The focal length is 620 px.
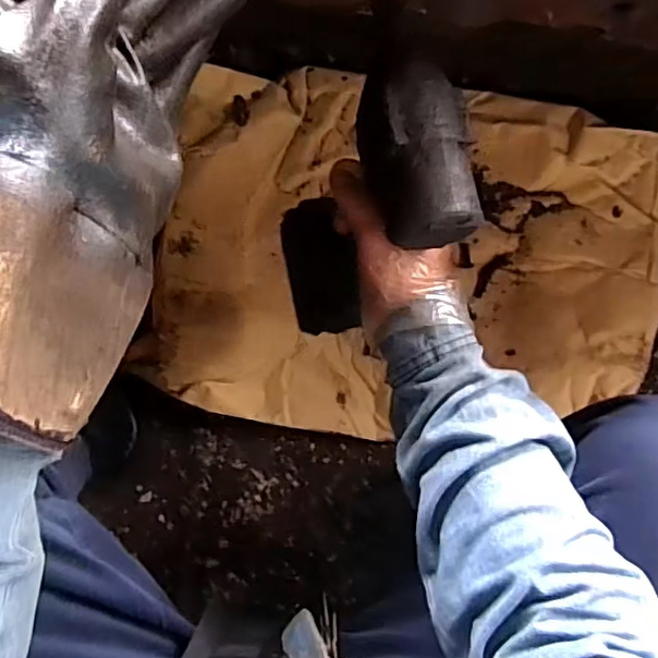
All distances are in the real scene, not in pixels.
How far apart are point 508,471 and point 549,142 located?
0.51 metres

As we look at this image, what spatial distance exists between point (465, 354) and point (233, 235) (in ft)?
1.24

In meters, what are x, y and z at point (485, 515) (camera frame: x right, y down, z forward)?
(0.092, 0.110, 0.368)

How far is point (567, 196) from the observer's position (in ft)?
2.52

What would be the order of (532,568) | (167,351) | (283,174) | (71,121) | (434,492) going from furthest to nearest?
(283,174) → (167,351) → (434,492) → (532,568) → (71,121)

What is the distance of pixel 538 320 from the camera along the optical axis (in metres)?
0.77

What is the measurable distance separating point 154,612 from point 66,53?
0.34 m

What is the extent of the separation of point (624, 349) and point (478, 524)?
48.1cm

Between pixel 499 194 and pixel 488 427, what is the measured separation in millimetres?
456

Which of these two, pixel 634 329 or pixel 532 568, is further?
pixel 634 329

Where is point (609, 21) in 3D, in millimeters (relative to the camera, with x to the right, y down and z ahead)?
(198, -217, 440)

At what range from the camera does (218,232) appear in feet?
2.24

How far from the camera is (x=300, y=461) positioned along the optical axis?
0.77 metres

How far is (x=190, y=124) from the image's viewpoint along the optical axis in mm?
657

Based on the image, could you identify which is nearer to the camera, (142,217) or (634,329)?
(142,217)

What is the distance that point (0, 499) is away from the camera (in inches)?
9.92

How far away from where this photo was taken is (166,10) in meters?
0.29

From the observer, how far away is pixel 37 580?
0.31 metres

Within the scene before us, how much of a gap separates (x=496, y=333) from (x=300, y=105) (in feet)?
1.17

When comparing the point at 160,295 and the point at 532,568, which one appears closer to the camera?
the point at 532,568

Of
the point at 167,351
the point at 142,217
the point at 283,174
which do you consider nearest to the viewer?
the point at 142,217

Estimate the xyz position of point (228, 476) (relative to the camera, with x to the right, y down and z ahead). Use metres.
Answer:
(-0.122, 0.179, 0.756)

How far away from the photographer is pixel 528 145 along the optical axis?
75.2 cm
